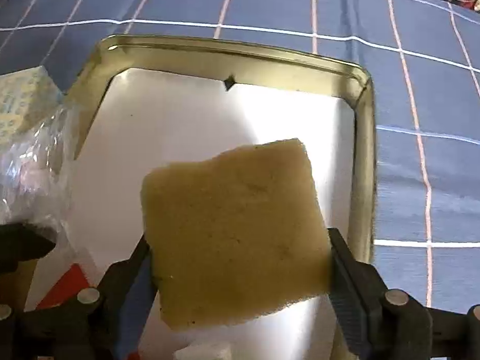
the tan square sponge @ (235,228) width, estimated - 5.8 cm.
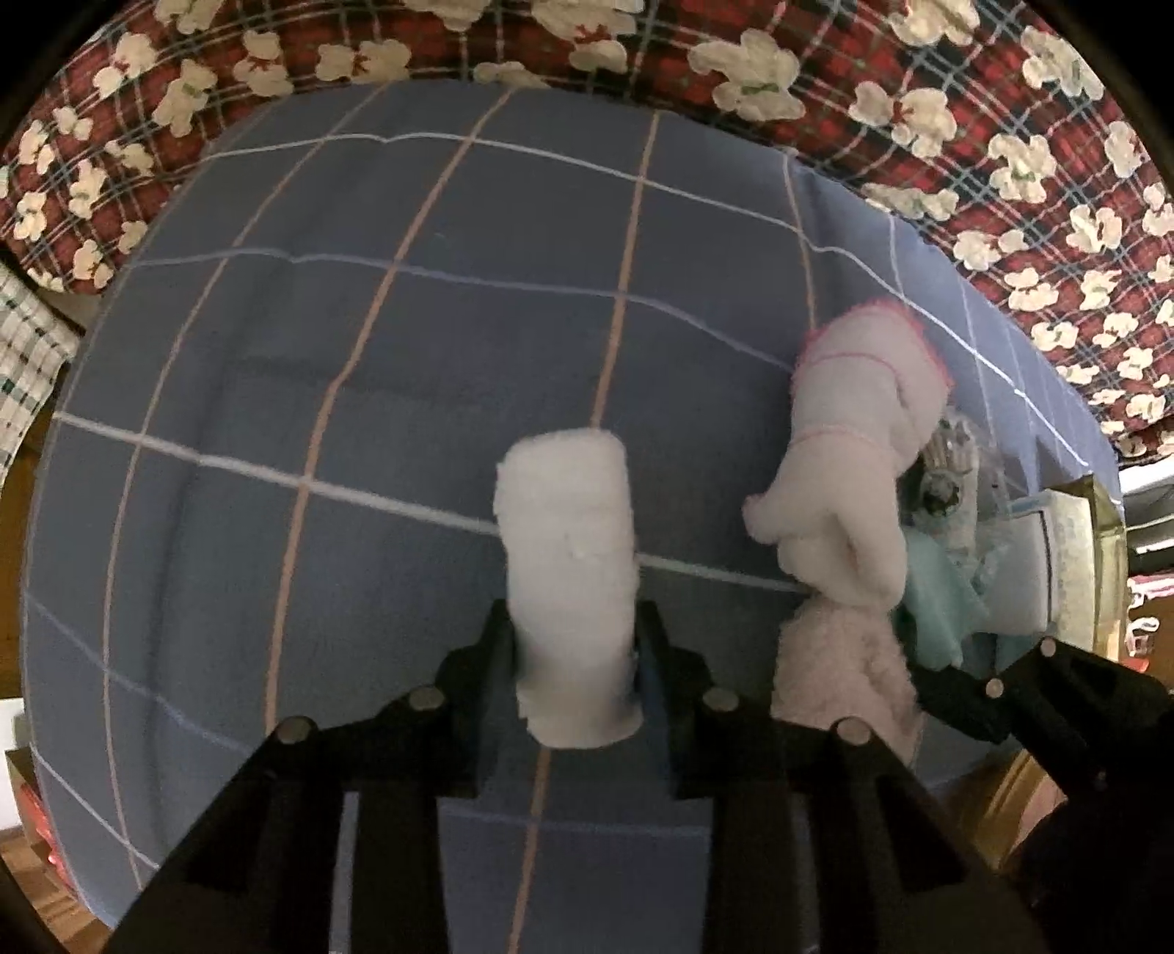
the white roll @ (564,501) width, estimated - 3.2 cm.
